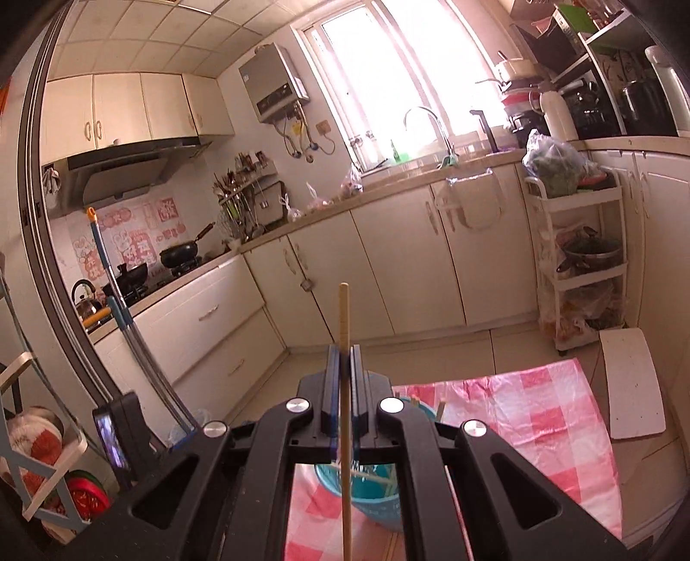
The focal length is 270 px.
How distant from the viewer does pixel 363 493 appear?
0.256 metres

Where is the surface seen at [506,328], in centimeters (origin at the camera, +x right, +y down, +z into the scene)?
(77.8, 19.0, 110.1)

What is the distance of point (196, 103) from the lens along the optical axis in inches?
53.75

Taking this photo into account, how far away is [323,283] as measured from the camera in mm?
1355

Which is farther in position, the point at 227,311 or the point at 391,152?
the point at 391,152

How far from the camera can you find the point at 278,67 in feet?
4.055

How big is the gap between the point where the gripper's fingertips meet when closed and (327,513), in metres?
0.328

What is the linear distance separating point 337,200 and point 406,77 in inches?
37.25

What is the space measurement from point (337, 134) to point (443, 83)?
77.1 centimetres

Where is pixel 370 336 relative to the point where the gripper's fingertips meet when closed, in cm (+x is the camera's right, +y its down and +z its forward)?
(13.4, 21.7, 128.0)

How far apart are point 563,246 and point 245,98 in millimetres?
2222

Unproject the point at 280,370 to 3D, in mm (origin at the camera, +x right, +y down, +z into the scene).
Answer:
(-399, 505, 1556)

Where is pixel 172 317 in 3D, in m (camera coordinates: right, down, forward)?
(-0.773, 0.126, 1.005)

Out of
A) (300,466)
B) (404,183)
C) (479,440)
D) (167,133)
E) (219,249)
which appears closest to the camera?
(479,440)

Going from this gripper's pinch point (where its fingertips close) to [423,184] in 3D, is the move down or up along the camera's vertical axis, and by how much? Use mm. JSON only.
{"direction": "up", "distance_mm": 457}

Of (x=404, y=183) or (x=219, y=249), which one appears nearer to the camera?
(x=404, y=183)

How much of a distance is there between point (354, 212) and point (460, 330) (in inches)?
29.84

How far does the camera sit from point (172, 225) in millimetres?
1601

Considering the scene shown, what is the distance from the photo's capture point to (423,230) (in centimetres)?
106.0

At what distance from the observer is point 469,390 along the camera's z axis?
412mm

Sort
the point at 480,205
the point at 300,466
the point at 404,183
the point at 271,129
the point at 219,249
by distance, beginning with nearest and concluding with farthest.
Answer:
the point at 300,466, the point at 480,205, the point at 404,183, the point at 271,129, the point at 219,249

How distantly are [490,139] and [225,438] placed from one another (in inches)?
61.44

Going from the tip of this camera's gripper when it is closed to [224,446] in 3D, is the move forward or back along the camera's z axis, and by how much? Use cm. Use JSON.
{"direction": "back", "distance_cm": 7.0}

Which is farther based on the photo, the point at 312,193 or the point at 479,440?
the point at 312,193

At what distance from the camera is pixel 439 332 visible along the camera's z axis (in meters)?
1.249

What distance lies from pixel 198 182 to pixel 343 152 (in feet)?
4.024

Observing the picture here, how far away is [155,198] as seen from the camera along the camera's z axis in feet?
4.852
